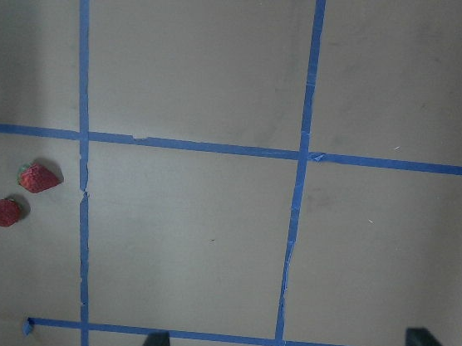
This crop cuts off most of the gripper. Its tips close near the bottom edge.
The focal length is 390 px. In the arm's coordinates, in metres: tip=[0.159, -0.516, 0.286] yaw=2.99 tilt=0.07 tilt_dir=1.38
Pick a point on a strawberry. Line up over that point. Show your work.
Strawberry: at (36, 177)
Where the gripper would land: (269, 208)
Offset right in the image ≈ -0.248 m
Offset up in the image ≈ 0.045 m
Image right, in the arm's axes = (cos(yaw), sin(yaw)) = (cos(2.99), sin(2.99)) = (-0.989, 0.151)
Image up, in the arm's axes = (-sin(yaw), cos(yaw)) = (-0.151, -0.989)
Move = offset right * image right + offset up * image up = -0.248 * (-0.989, 0.151) + 0.045 * (-0.151, -0.989) = (0.238, -0.082) m
New position = tip + move = (0.159, -0.516) + (0.238, -0.082) = (0.397, -0.598) m
Length of the move = sqrt(0.238^2 + (-0.082)^2) = 0.252 m
Lined up to begin with (within 0.02 m)? 0.252 >= 0.02, so no
